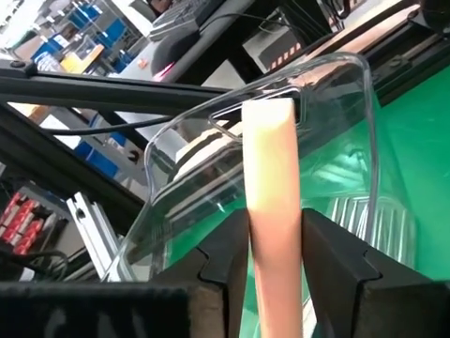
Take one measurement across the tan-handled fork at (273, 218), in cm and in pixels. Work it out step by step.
Real span ≈ 1.6 cm
Opposite edges: (250, 220), (300, 217)
Span in pixels = √((300 − 250)² + (220 − 217)²) = 50 px
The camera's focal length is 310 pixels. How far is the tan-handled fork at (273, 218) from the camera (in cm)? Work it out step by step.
Distance from the camera = focal length × real span ÷ span in pixels = 310 × 1.6 ÷ 50 = 9.9 cm
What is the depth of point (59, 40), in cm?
394.0
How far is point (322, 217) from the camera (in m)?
0.097
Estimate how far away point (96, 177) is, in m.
0.285
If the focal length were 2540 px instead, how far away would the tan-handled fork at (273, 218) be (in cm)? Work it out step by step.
Distance from the camera = focal length × real span ÷ span in pixels = 2540 × 1.6 ÷ 50 = 81.3 cm
